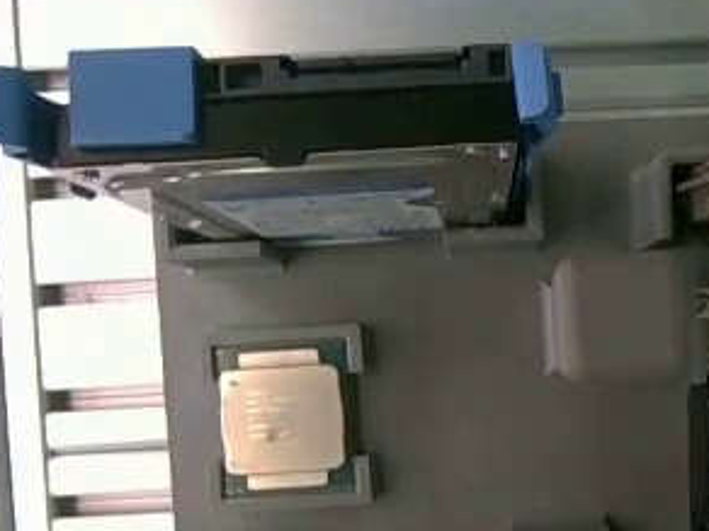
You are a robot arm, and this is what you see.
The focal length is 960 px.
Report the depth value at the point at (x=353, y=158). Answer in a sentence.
I'd estimate 21.6 centimetres.
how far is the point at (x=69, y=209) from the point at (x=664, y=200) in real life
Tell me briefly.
approx 22.0 centimetres
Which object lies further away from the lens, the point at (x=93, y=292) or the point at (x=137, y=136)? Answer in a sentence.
I'd go with the point at (x=93, y=292).
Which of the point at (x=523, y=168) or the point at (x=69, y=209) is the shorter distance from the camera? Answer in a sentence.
That would be the point at (x=523, y=168).
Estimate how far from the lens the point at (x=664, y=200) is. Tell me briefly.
31.1 centimetres.
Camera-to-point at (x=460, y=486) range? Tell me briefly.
34.7 centimetres from the camera.
